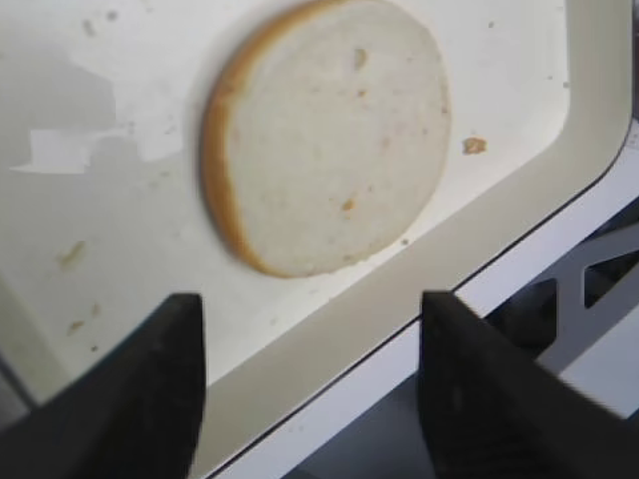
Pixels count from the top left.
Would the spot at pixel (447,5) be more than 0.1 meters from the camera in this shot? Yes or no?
yes
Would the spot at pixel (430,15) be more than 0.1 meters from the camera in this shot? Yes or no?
yes
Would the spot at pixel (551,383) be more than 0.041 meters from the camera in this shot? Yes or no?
yes
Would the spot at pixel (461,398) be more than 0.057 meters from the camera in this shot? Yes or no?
yes
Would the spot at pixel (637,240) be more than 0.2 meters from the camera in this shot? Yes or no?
yes
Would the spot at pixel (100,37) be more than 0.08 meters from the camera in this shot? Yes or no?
yes
